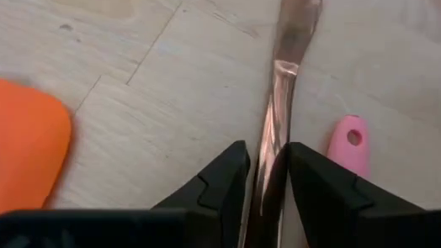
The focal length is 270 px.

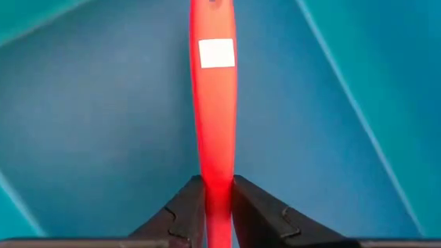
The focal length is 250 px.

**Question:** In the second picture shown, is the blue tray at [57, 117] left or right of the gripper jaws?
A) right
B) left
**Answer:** B) left

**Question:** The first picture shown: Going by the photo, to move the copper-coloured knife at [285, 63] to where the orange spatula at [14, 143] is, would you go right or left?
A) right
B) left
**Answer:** B) left

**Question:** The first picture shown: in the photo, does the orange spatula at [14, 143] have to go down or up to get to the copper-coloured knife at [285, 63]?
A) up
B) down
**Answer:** A) up

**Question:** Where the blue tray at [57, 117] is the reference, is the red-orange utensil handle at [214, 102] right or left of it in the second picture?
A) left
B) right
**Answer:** B) right

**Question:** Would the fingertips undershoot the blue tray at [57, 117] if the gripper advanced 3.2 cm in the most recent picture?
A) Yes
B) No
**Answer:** B) No

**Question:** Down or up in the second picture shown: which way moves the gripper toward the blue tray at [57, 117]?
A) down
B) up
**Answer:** B) up

